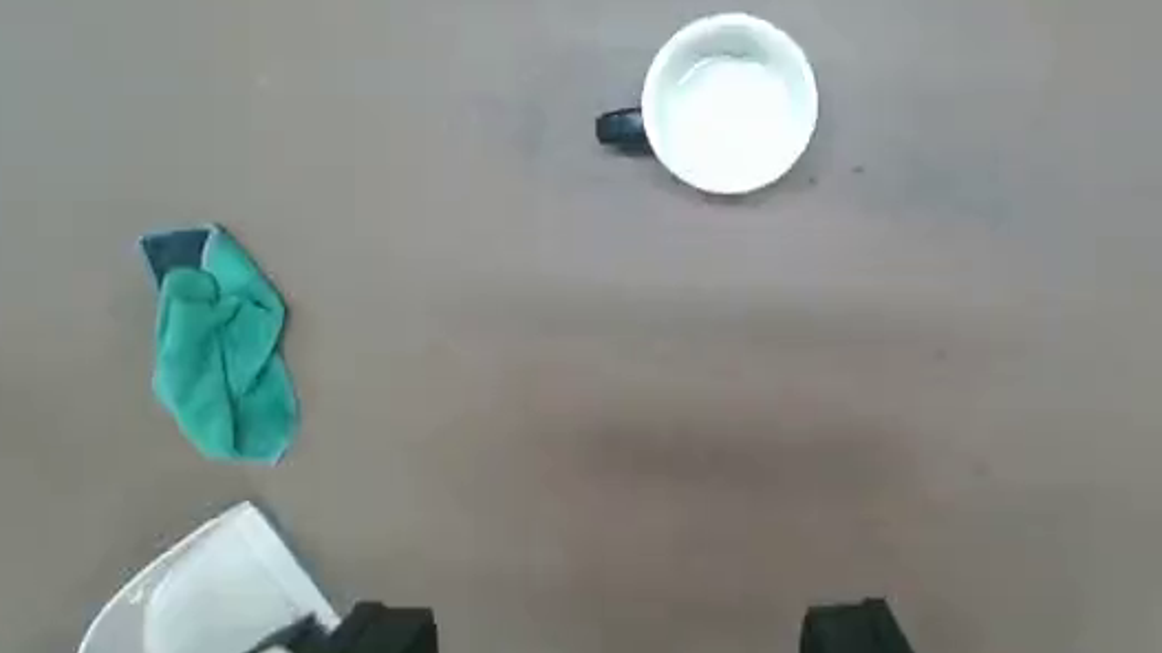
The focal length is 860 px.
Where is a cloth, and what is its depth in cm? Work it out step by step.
Pixel: (223, 347)
Edges: (207, 228), (233, 460)
Apparent span = √((233 - 207)² + (460 - 228)²) = 233 px
Real span ≈ 15.7 cm
Distance from the camera = focal length × real span / apparent span = 860 × 15.7 / 233 = 57.9 cm
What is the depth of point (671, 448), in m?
0.595
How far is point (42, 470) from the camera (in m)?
0.614
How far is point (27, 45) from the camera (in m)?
0.551
